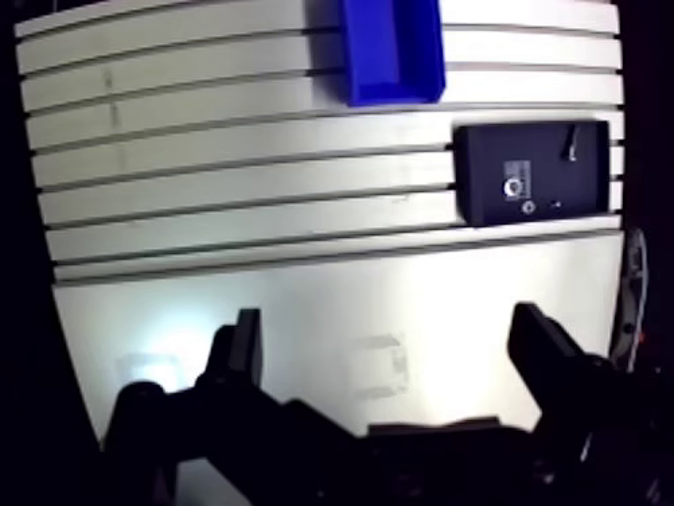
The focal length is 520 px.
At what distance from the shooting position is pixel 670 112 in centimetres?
163.6

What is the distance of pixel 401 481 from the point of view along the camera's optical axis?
0.265 ft

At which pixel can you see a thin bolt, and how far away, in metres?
(572, 143), 0.618 metres

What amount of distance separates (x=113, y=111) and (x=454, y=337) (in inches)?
20.73

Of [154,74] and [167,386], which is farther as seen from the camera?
[167,386]

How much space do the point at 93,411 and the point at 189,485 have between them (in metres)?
0.191

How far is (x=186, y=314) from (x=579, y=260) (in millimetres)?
538

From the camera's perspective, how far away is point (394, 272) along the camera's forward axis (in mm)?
648

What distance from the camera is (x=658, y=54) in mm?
1571

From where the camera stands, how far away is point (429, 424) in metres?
0.716

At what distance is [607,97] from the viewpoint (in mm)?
619

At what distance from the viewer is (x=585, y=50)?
1.959 ft

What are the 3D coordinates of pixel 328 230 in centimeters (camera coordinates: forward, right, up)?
(63.5, -1.0, 2.7)

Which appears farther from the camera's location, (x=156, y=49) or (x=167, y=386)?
(x=167, y=386)

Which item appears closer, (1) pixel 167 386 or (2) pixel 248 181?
(2) pixel 248 181

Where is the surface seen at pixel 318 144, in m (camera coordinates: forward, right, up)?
(0.602, -0.022, 0.128)

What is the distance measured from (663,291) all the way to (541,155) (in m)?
1.671

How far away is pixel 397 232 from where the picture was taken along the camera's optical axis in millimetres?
647
